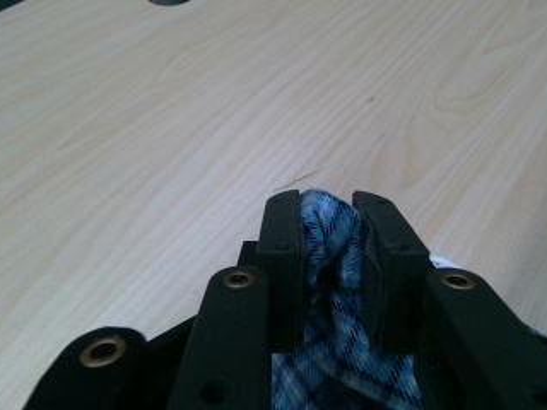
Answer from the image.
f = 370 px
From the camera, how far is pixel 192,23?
31.9 centimeters, roughly.

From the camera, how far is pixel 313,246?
9.1 centimeters, roughly.

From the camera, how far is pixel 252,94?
27.1 centimeters, roughly.

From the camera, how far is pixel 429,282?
6.8 centimeters, roughly.

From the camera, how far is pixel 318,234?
9.1 centimeters, roughly.

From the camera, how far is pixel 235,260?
20.4 centimeters, roughly.

